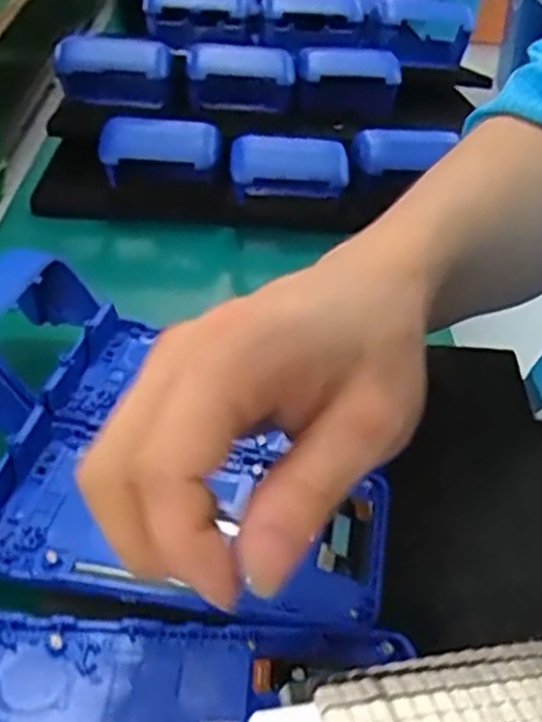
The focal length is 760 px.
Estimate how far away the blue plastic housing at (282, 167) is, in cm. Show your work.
Edge pixels: (229, 168), (348, 167)
True size ~ 8.3 cm
Size in the image = sqrt((348 - 229)**2 + (168 - 167)**2) = 119 px
Distance = focal length * true size / size in the image = 760 * 8.3 / 119 = 53.0 cm
